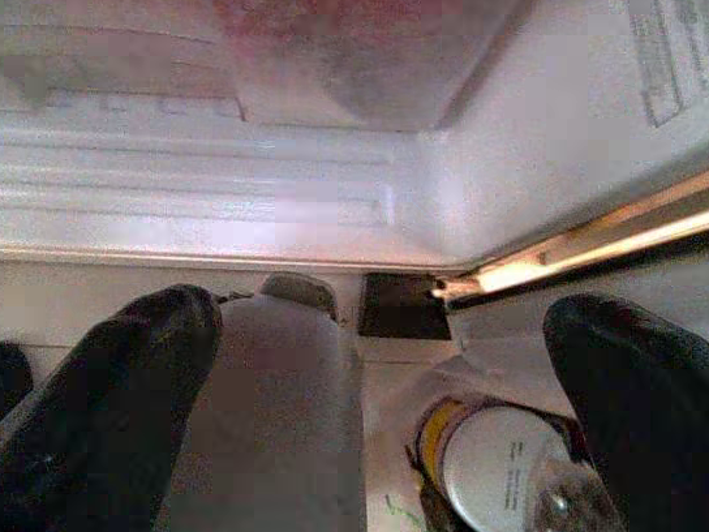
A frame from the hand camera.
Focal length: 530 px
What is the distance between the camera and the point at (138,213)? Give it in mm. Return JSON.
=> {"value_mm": 397}
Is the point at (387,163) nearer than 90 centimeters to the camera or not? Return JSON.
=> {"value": true}
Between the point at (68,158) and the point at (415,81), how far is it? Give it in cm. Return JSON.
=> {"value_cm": 25.8}
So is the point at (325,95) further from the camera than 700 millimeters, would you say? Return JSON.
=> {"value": false}
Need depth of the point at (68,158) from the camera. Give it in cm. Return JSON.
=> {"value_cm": 38.1}
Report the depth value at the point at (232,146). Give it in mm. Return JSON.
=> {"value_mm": 389}
